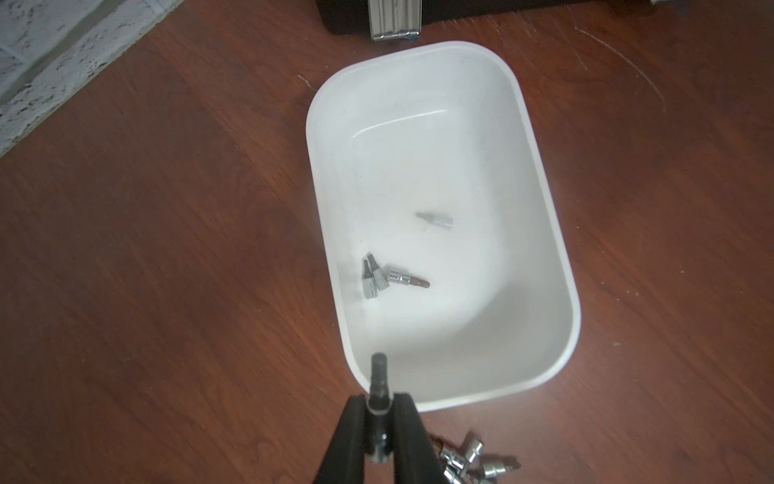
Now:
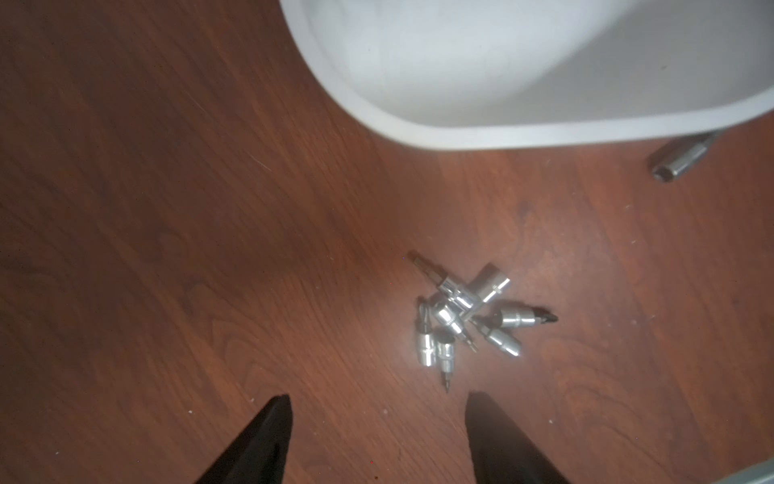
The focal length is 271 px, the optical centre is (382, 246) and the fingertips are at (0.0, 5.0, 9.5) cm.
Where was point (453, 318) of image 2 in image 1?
[454, 476]
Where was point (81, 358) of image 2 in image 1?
out of view
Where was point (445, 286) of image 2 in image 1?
[444, 453]
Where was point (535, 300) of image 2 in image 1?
[504, 452]
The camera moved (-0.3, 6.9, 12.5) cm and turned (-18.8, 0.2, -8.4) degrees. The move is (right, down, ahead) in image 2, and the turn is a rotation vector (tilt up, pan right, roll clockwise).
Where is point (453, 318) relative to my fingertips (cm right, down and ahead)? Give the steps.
Match in image 1: (454, 476)
Lens distortion: small, but non-square pixels can throw off triangulation
Estimated depth ≈ 15.6 cm
Right of the camera ≈ 4.1 cm
Down from the camera ≈ 3.9 cm
From the fingertips = (right, down, depth) − fingertips = (4.1, 3.9, 15.6) − (0.0, 5.0, 9.5) = (4.1, -1.1, 6.1) cm
Between the fingers? no
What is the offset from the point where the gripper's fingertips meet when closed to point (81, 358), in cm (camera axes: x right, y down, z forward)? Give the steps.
Match in image 1: out of view, so can't triangulate
Estimated depth ≈ 18.3 cm
Right of the camera ≈ -20.4 cm
Down from the camera ≈ 7.1 cm
From the fingertips = (right, down, depth) − fingertips = (-20.4, 7.1, 18.3) − (0.0, 5.0, 9.5) = (-20.4, 2.1, 8.8) cm
Between the fingers? no
